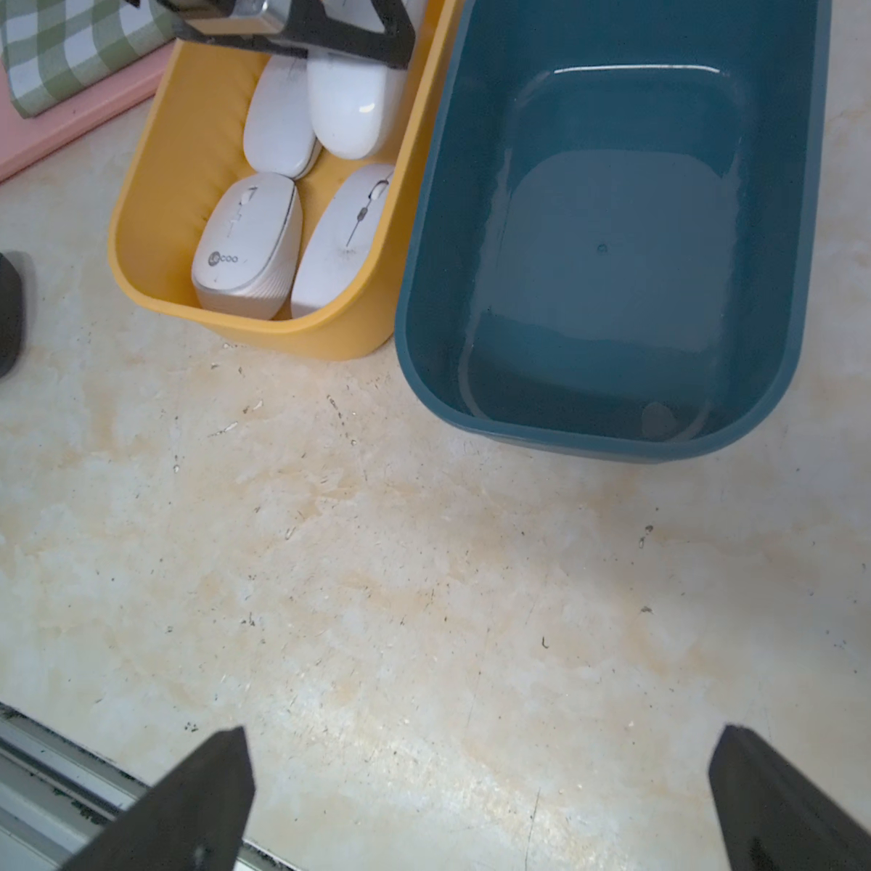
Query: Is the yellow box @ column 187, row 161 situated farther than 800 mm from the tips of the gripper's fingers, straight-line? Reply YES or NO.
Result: NO
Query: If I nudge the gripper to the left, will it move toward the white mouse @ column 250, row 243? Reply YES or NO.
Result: YES
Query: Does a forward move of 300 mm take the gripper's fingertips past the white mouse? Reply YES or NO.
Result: YES
